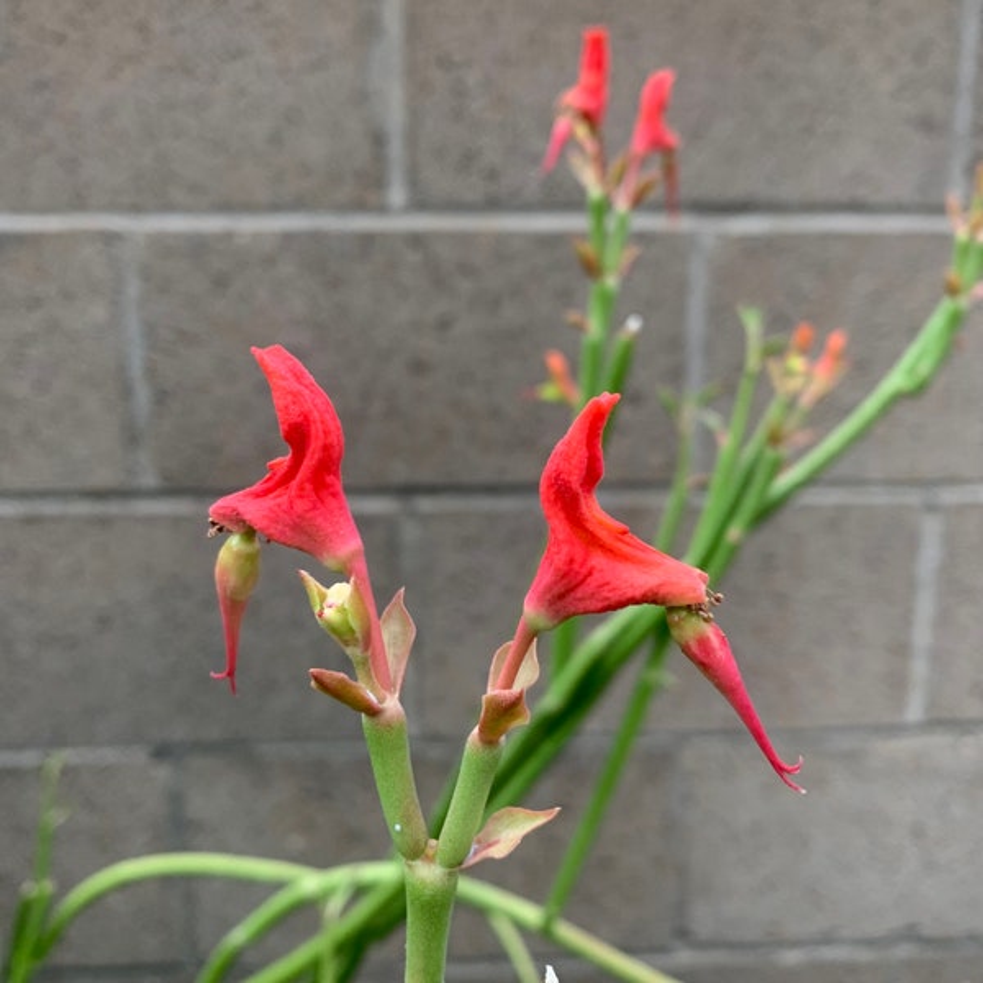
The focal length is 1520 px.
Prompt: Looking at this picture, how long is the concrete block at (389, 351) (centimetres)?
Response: Around 39.5 centimeters long.

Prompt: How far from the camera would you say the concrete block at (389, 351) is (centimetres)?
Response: Its depth is about 113.5 centimeters.

